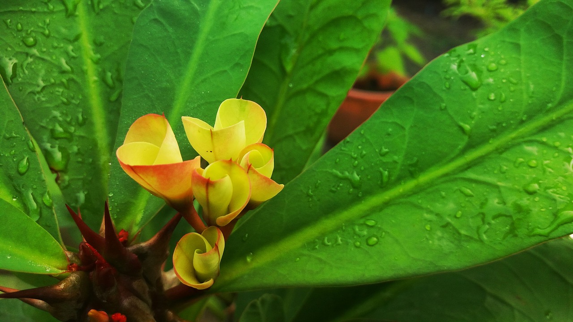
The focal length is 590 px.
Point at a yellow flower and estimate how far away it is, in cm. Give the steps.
Location: (158, 161)
Edges: (134, 122), (186, 208)
Size in the image = sqrt((186 - 134)**2 + (208 - 122)**2) = 100 px
Real size ~ 2.3 cm
Depth = focal length * real size / size in the image = 590 * 2.3 / 100 = 13.6 cm
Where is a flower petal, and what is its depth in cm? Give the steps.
Location: (166, 180)
Edges: (121, 167), (192, 187)
Size in the image = sqrt((192 - 121)**2 + (187 - 167)**2) = 74 px
Real size ~ 1.7 cm
Depth = focal length * real size / size in the image = 590 * 1.7 / 74 = 13.6 cm
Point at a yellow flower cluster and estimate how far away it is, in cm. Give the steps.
Location: (207, 184)
Edges: (197, 287), (223, 102)
Size in the image = sqrt((223 - 197)**2 + (287 - 102)**2) = 187 px
Real size ~ 4.4 cm
Depth = focal length * real size / size in the image = 590 * 4.4 / 187 = 13.9 cm
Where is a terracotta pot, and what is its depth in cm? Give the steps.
Location: (361, 104)
Edges: (328, 136), (395, 74)
Size in the image = sqrt((395 - 328)**2 + (136 - 74)**2) = 91 px
Real size ~ 9.5 cm
Depth = focal length * real size / size in the image = 590 * 9.5 / 91 = 61.6 cm
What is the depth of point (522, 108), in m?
0.163
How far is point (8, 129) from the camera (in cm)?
16.4
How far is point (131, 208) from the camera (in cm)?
16.9
